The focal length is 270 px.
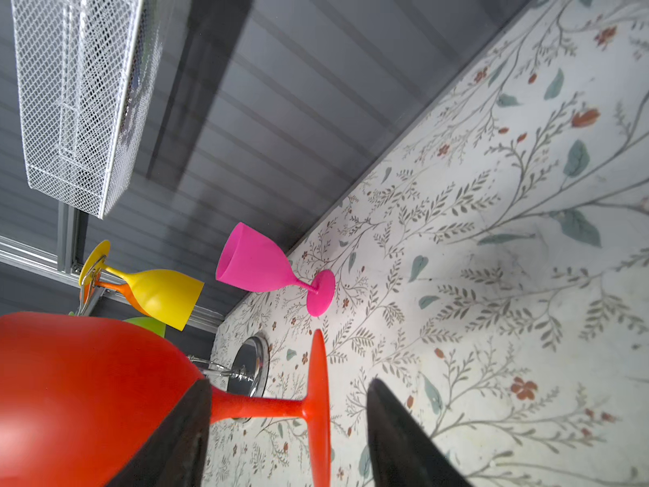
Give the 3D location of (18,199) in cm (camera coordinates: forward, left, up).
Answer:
(52.7, 69.0, 9.4)

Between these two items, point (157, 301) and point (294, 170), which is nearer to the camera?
point (157, 301)

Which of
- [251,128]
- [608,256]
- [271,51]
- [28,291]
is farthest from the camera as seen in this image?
[28,291]

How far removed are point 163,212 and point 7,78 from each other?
31.0cm

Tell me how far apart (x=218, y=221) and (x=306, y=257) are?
22.8 centimetres

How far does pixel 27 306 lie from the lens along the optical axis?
1.985 feet

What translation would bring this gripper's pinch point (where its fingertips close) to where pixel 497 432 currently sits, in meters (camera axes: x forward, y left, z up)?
(0.116, -0.132, -0.074)

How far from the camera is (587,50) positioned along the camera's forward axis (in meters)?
0.265

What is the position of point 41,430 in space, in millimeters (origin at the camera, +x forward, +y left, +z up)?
(95, 111, -69)

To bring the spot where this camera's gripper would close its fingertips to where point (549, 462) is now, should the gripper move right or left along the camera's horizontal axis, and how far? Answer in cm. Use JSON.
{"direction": "right", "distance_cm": 14.7}

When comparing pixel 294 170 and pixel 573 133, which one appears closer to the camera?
pixel 573 133

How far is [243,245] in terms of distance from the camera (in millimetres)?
349

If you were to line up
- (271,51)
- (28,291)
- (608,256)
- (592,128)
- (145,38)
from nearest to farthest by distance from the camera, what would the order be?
(608,256), (592,128), (145,38), (271,51), (28,291)

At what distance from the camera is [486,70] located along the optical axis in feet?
1.150

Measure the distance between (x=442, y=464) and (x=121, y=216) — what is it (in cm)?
71.9

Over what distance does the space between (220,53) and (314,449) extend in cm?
44.7

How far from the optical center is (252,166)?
505mm

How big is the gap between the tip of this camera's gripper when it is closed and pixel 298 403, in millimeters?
55

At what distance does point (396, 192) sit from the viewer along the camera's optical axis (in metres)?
0.398

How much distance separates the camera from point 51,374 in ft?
0.335

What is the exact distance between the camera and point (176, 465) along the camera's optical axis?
0.197ft

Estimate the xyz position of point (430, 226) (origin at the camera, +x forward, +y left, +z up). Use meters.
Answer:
(0.327, -0.117, 0.018)

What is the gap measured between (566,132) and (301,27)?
31.4 centimetres

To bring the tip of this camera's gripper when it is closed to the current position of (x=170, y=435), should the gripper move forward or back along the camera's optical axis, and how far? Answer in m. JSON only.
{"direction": "back", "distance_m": 0.031}

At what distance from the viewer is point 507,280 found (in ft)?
0.798

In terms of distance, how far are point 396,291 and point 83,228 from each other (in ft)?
2.389
